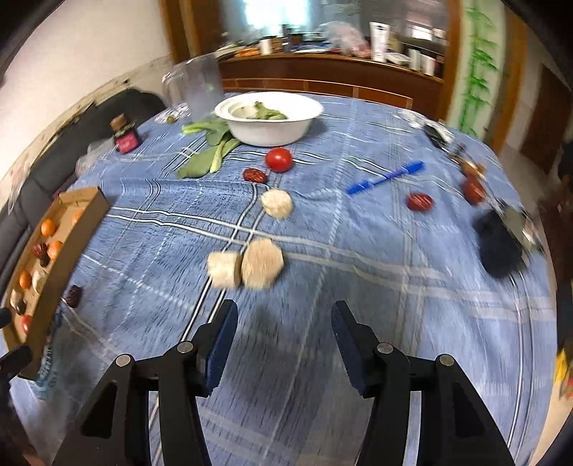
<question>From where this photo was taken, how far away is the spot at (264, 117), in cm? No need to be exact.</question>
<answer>28 centimetres, roughly.</answer>
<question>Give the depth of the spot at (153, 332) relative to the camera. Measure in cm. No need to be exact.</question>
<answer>I'd say 15 centimetres.</answer>
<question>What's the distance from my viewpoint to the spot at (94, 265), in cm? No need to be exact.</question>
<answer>It's about 20 centimetres away.</answer>
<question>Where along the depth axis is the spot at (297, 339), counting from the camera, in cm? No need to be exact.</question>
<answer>I'd say 14 centimetres.</answer>
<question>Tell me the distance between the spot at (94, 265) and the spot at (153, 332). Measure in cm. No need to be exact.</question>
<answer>Somewhere around 14 centimetres.</answer>
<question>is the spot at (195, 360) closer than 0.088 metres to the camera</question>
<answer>Yes</answer>
